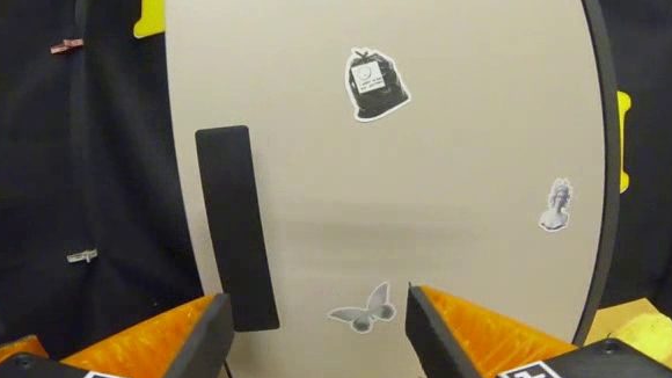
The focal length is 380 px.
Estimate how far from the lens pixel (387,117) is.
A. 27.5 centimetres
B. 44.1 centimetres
A. 27.5 centimetres
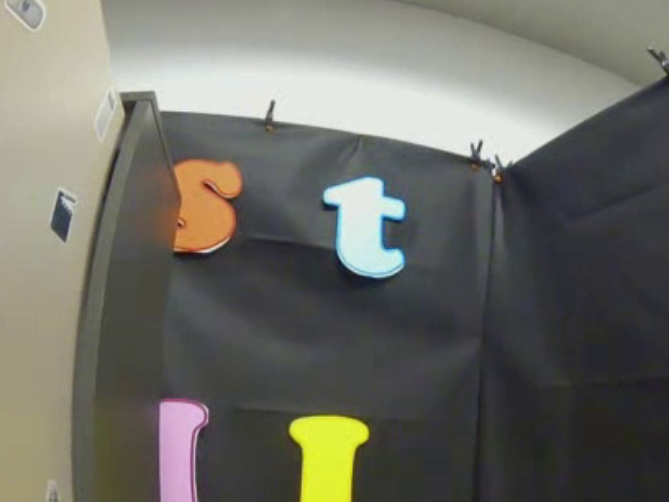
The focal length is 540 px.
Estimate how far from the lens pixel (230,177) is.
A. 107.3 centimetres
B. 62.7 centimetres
A. 107.3 centimetres
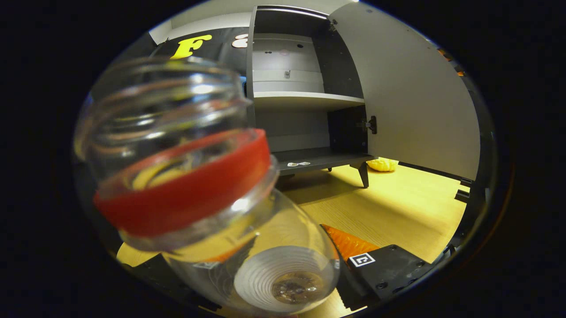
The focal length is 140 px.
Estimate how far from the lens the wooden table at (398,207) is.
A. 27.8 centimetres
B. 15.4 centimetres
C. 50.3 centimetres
A. 27.8 centimetres
